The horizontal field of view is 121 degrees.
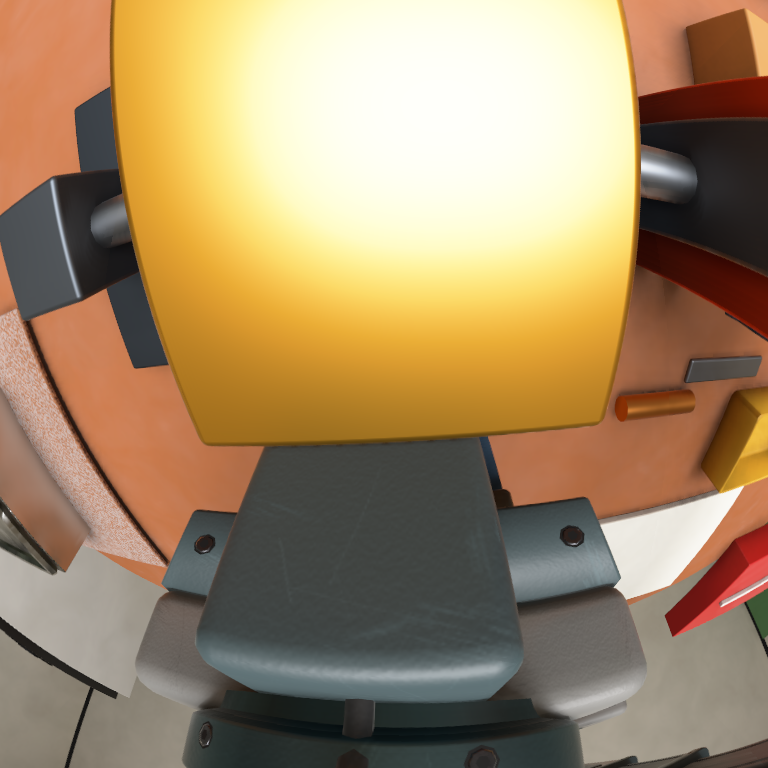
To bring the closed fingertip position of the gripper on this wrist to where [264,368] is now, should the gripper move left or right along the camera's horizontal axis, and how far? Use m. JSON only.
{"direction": "left", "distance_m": 0.019}

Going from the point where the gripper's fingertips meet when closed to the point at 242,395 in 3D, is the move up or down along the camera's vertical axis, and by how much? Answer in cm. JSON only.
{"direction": "down", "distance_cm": 2.0}

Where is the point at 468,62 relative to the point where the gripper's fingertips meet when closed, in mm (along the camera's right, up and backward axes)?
(3, 11, 144)

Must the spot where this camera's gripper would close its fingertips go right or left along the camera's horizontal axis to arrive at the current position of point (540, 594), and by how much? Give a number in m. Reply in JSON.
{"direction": "right", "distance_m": 0.019}

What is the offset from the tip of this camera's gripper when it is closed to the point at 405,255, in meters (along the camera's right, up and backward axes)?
(-0.003, -0.006, 0.133)

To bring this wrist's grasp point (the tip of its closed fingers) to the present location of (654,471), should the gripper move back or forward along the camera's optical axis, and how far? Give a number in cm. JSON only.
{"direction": "forward", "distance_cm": 5.9}

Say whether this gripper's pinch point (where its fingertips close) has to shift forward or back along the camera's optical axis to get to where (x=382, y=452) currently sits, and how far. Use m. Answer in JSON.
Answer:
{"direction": "back", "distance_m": 0.121}

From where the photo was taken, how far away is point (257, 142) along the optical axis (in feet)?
0.09

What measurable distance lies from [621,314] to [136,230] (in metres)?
0.06

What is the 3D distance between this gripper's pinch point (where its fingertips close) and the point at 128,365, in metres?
0.17

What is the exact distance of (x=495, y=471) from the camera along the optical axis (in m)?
0.08

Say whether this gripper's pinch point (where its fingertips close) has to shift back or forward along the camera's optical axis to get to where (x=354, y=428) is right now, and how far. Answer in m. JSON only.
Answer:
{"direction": "back", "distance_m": 0.122}

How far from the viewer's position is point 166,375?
0.644 ft

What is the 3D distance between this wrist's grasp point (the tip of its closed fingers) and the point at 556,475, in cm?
15.3

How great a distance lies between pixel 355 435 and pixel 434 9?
0.163 feet

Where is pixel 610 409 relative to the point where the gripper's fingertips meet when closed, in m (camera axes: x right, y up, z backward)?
(0.137, -0.035, -0.030)

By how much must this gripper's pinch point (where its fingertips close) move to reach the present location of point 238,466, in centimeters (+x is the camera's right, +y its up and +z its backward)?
(-10.5, -7.5, -6.4)

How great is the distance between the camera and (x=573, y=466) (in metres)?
0.22

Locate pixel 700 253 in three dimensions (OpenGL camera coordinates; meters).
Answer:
(0.112, 0.046, -0.088)

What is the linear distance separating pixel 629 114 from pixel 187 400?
0.210 feet
